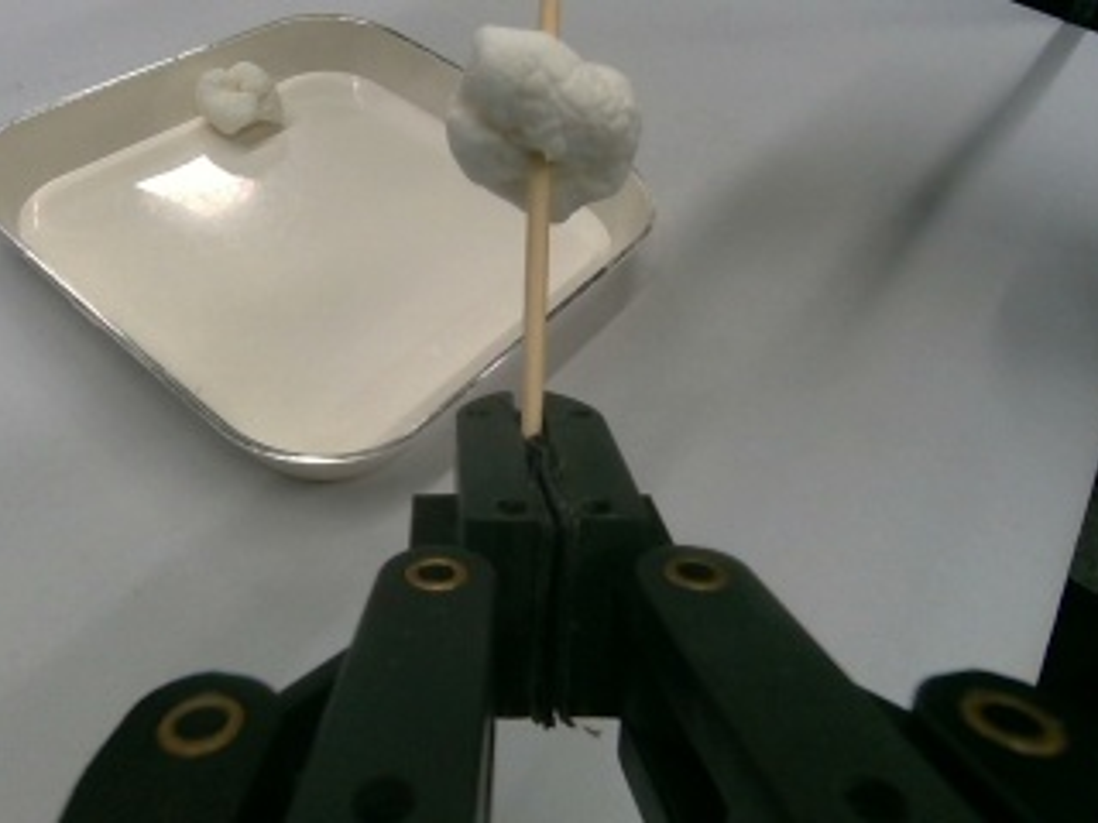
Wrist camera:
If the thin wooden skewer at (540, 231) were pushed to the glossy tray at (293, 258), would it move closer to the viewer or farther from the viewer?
farther

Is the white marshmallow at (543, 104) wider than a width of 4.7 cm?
no

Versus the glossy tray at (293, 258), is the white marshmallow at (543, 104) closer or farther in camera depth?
closer

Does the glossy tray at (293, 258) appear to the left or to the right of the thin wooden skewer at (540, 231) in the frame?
left

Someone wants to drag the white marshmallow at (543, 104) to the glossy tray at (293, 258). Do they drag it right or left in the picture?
left

